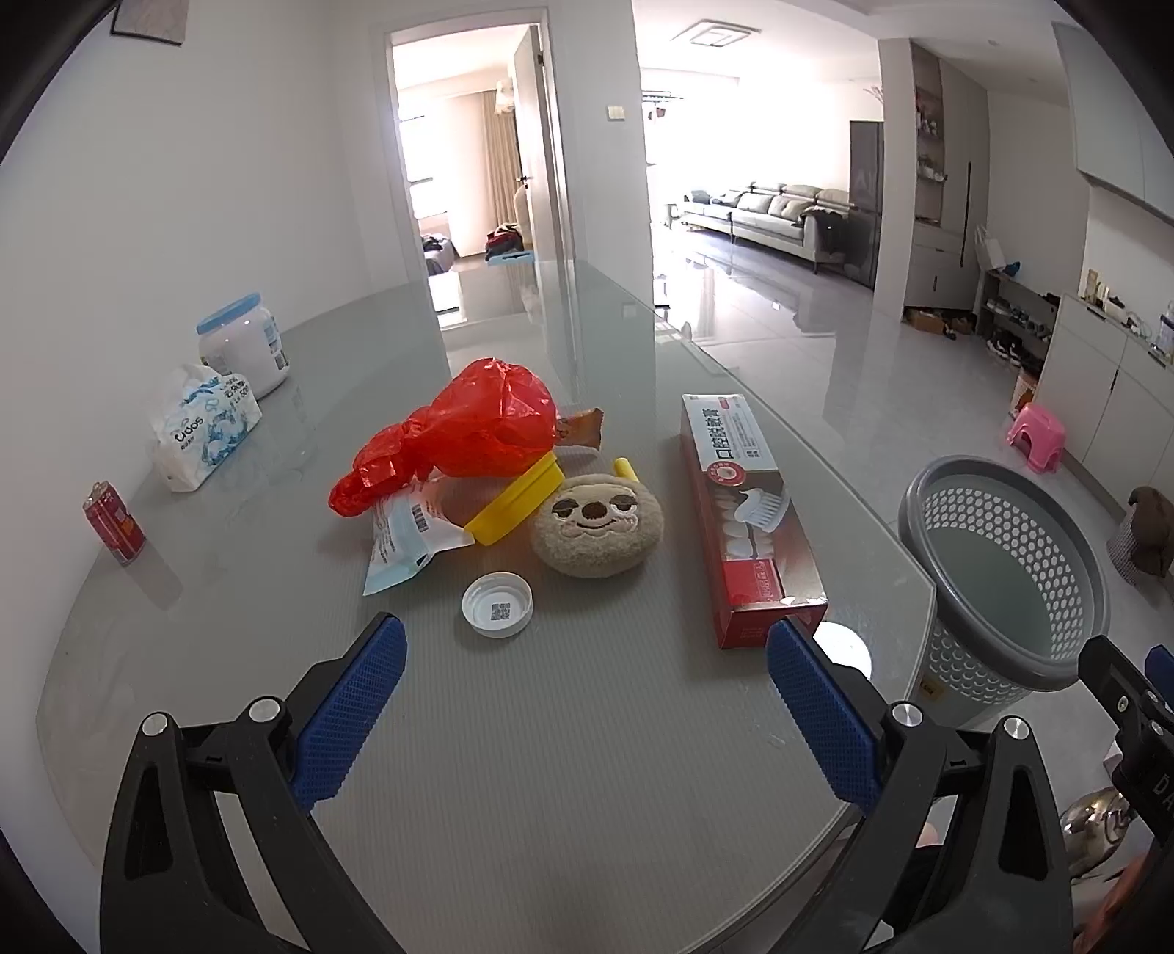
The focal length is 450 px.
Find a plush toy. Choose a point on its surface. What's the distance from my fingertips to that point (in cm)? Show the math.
Where the fingertips would meet: pixel (586, 608), depth ≈ 13.1 cm
Plush toy: pixel (596, 525), depth ≈ 24.5 cm
Ahead = object depth - fingertip depth = 24.5 - 13.1 = 11.4 cm
Right of the fingertips ≈ 0.5 cm
Down from the fingertips ≈ -1.6 cm
Distance = √(ahead² + right² + down²) = √(11.4² + 0.5² + (-1.6)²) = 11.5 cm
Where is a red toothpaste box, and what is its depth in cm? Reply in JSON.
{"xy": [760, 564], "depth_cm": 21.7}
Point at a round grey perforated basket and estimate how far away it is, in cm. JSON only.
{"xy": [972, 508], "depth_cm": 37.0}
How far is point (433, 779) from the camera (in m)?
0.178
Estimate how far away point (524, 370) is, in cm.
28.0
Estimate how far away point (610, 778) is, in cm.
17.7
